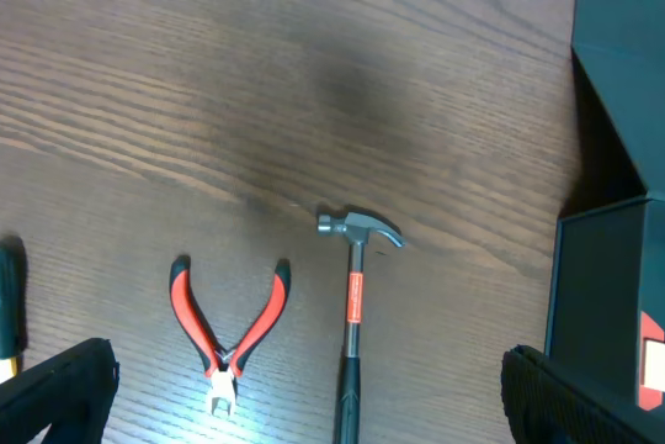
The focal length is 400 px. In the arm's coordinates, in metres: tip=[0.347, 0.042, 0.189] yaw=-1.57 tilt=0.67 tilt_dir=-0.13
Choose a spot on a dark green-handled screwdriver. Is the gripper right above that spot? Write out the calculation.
Dark green-handled screwdriver: at (1, 270)
Going straight down, the gripper lands at: (281, 326)
Offset right in the image ≈ -0.187 m
Offset up in the image ≈ 0.035 m
Image right, in the arm's axes = (cos(yaw), sin(yaw)) = (cos(-1.57), sin(-1.57)) = (0.001, -1.000)
Image up, in the arm's axes = (-sin(yaw), cos(yaw)) = (1.000, 0.001)
Move = offset right × image right + offset up × image up = -0.187 × (0.001, -1.000) + 0.035 × (1.000, 0.001) = (0.035, 0.187) m
Goal = tip + move = (0.347, 0.042) + (0.035, 0.187) = (0.382, 0.229) m
Length of the move = √(0.035² + 0.187²) = 0.190 m
Lined up (within 0.02 m)? 0.190 ≥ 0.02, so no
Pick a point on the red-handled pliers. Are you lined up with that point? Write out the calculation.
Red-handled pliers: at (223, 361)
Going straight down, the gripper lands at: (281, 326)
Offset right in the image ≈ -0.040 m
Offset up in the image ≈ -0.024 m
Image right, in the arm's axes = (cos(yaw), sin(yaw)) = (cos(-1.57), sin(-1.57)) = (0.001, -1.000)
Image up, in the arm's axes = (-sin(yaw), cos(yaw)) = (1.000, 0.001)
Move = offset right × image right + offset up × image up = -0.040 × (0.001, -1.000) + (-0.024) × (1.000, 0.001) = (-0.024, 0.040) m
Goal = tip + move = (0.347, 0.042) + (-0.024, 0.040) = (0.323, 0.082) m
Length of the move = √((-0.024)² + 0.040²) = 0.047 m
Lined up (within 0.02 m)? 0.047 ≥ 0.02, so no
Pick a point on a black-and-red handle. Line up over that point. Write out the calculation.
Black-and-red handle: at (275, 307)
Going straight down, the gripper lands at: (281, 326)
Offset right in the image ≈ -0.005 m
Offset up in the image ≈ 0.013 m
Image right, in the arm's axes = (cos(yaw), sin(yaw)) = (cos(-1.57), sin(-1.57)) = (0.001, -1.000)
Image up, in the arm's axes = (-sin(yaw), cos(yaw)) = (1.000, 0.001)
Move = offset right × image right + offset up × image up = -0.005 × (0.001, -1.000) + 0.013 × (1.000, 0.001) = (0.013, 0.005) m
Goal = tip + move = (0.347, 0.042) + (0.013, 0.005) = (0.360, 0.047) m
Length of the move = √(0.013² + 0.005²) = 0.014 m
Lined up to begin with (within 0.02 m)? 0.014 < 0.02, so yes
